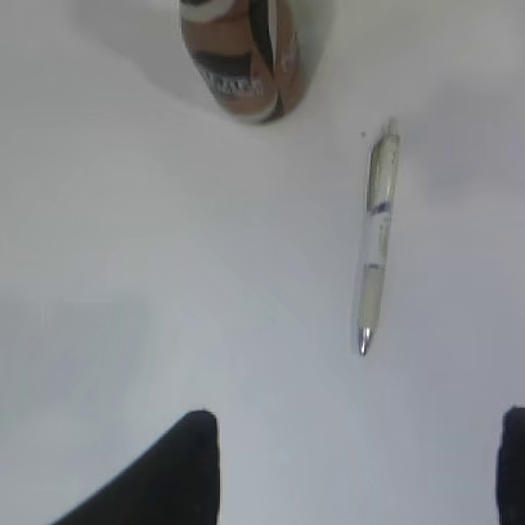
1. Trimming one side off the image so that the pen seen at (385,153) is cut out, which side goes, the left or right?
right
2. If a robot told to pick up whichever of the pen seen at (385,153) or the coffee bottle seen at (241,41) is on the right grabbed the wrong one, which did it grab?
the coffee bottle
